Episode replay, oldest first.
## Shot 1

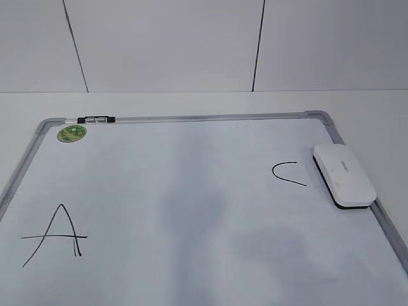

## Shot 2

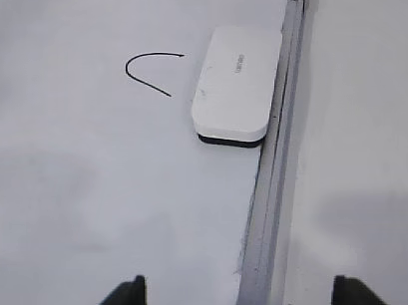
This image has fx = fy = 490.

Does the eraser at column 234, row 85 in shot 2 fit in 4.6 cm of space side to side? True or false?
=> False
